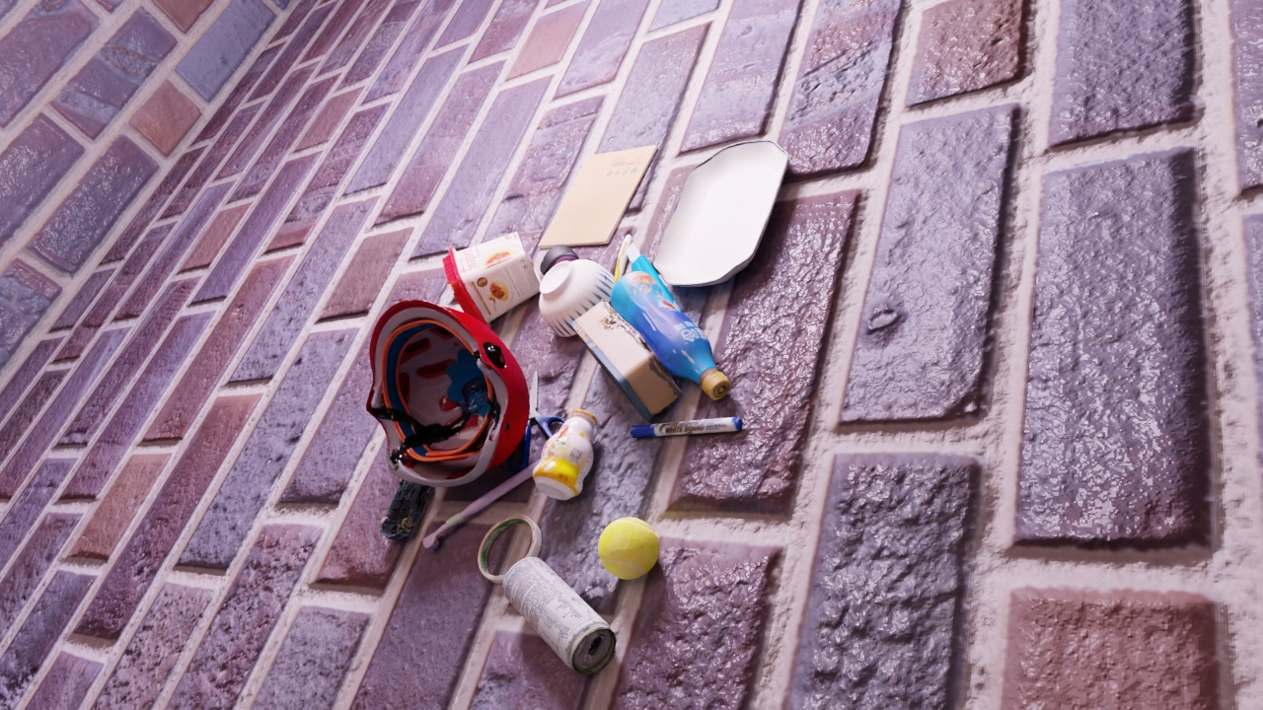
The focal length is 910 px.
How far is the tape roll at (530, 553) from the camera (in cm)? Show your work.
Edges: (479, 570), (538, 525)
True span ≈ 9.0 cm
Apparent span = sqrt((538 - 479)^2 + (570 - 525)^2) = 74 px
Distance = focal length * true span / apparent span = 910 * 9.0 / 74 = 110.7 cm
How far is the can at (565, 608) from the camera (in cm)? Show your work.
Edges: (510, 568), (606, 663)
True span ≈ 14.6 cm
Apparent span = sqrt((606 - 510)^2 + (663 - 568)^2) = 135 px
Distance = focal length * true span / apparent span = 910 * 14.6 / 135 = 98.4 cm
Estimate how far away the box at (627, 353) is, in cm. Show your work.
Edges: (589, 310), (666, 407)
True span ≈ 15.6 cm
Apparent span = sqrt((666 - 589)^2 + (407 - 310)^2) = 124 px
Distance = focal length * true span / apparent span = 910 * 15.6 / 124 = 114.5 cm
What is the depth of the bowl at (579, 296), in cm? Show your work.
Edges: (601, 265), (545, 322)
True span ≈ 11.3 cm
Apparent span = sqrt((601 - 545)^2 + (322 - 265)^2) = 80 px
Distance = focal length * true span / apparent span = 910 * 11.3 / 80 = 128.5 cm
